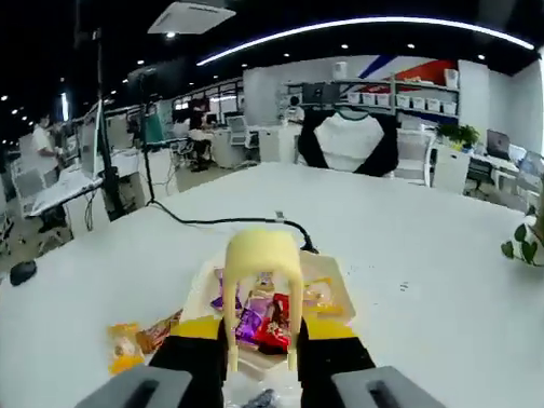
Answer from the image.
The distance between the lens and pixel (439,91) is 3.06 m.
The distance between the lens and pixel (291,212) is 0.55 m.
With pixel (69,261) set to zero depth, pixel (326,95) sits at 3.15 m.
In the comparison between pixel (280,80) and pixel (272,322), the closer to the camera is pixel (272,322).
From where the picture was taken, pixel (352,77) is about 4.39 m away.
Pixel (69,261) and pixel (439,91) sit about 5.15 m from each other.
